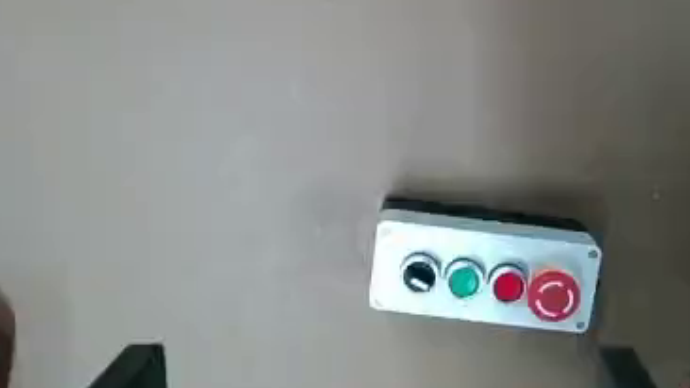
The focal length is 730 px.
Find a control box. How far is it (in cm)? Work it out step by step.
Pixel: (462, 262)
Edges: (373, 252), (596, 279)
Span in pixels = √((596 - 373)² + (279 - 252)²) = 225 px
Actual span ≈ 16.9 cm
Distance = focal length · actual span / span in pixels = 730 · 16.9 / 225 = 54.8 cm
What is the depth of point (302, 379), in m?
0.64
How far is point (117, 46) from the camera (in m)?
0.59
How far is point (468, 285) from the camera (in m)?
0.54
